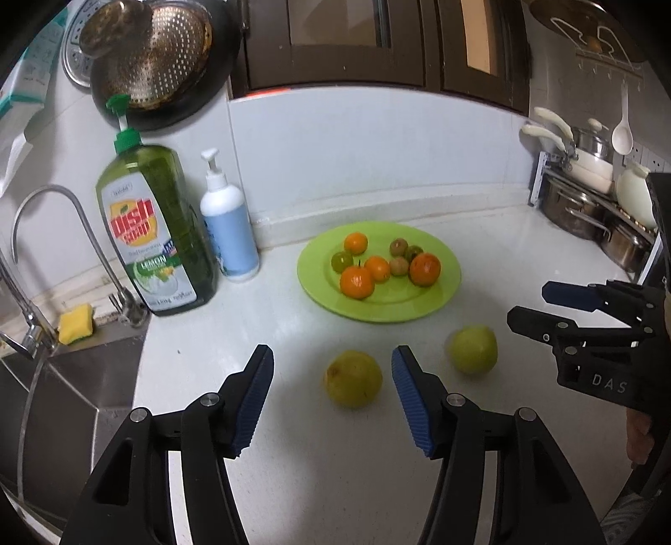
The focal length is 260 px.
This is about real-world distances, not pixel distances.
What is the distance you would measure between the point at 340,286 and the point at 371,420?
153 millimetres

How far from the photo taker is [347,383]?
184 mm

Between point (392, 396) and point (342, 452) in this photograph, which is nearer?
point (342, 452)

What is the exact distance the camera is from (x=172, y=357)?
0.254 metres

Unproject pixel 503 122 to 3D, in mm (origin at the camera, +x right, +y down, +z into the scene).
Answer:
(383, -365, 395)

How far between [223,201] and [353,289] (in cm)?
18.7

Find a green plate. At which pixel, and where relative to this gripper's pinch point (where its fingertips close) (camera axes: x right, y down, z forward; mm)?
[445, 294], offset (134, -24, 154)

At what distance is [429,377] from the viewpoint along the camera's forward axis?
89 millimetres

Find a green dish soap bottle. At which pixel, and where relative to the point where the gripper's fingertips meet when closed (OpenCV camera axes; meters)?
[153, 235], offset (-0.198, -0.090, 0.102)

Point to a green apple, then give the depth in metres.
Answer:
[473,350], 0.195 metres

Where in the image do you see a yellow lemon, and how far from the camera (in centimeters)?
(353, 380), 18.4 centimeters

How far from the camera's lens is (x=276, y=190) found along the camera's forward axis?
14.96 inches

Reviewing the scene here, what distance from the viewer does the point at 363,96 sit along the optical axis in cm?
31.9

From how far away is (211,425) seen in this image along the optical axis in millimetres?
64

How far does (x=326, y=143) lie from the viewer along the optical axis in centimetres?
35.5

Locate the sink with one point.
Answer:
(71, 377)

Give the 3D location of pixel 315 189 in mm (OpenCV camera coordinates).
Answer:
(-27, -155, 399)

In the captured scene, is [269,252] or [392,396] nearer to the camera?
[392,396]

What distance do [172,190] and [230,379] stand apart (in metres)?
0.243

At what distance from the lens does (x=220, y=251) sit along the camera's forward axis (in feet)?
1.030

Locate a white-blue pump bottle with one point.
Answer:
[229, 227]

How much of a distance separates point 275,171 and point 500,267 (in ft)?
1.249

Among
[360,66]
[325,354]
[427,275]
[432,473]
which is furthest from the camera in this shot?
[360,66]
